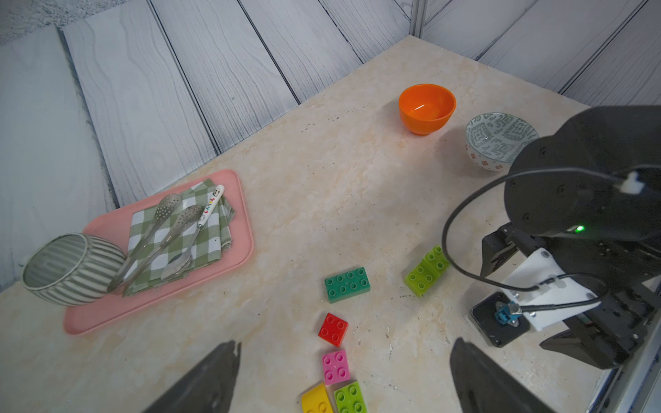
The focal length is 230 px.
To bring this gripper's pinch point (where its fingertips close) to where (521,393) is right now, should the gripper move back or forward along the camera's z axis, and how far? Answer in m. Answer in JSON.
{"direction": "back", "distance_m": 0.030}

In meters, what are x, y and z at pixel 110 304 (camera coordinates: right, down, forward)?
(-0.360, 0.125, 0.363)

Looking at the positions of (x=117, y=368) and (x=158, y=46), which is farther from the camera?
(x=158, y=46)

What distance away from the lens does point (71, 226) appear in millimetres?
424

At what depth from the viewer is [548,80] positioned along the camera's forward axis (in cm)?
53.6

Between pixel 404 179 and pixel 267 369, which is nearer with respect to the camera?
pixel 267 369

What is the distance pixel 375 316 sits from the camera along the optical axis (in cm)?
33.0

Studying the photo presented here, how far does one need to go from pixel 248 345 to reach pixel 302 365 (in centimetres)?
8.2

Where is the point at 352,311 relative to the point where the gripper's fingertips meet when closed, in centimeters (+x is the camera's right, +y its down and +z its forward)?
(1.9, 7.6, 23.9)

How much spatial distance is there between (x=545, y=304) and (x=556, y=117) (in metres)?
0.484

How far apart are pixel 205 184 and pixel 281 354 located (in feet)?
1.073

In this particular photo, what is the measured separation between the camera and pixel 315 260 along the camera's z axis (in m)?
0.374

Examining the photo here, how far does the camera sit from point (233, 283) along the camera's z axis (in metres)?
0.366

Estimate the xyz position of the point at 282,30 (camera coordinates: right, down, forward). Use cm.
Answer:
(-12.1, -38.2, 50.0)

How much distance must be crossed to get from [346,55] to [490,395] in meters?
0.708

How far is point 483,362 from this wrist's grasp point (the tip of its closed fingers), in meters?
0.052

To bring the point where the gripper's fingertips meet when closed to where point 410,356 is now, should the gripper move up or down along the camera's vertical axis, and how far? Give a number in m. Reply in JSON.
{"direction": "down", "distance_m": 0.117}

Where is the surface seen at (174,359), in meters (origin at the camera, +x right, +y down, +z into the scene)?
(-0.231, 0.184, 0.322)

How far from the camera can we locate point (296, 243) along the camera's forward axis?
391 millimetres

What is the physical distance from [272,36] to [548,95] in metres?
0.614

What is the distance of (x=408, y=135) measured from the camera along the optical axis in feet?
1.595

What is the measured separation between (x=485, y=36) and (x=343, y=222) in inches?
23.72

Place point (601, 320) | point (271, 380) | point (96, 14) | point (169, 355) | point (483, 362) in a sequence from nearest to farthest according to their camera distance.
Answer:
point (483, 362), point (601, 320), point (271, 380), point (169, 355), point (96, 14)

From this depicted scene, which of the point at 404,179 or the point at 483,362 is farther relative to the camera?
the point at 404,179

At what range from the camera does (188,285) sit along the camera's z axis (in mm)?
367

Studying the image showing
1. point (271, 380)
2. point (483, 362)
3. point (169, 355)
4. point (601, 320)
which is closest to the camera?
point (483, 362)

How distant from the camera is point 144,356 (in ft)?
1.071
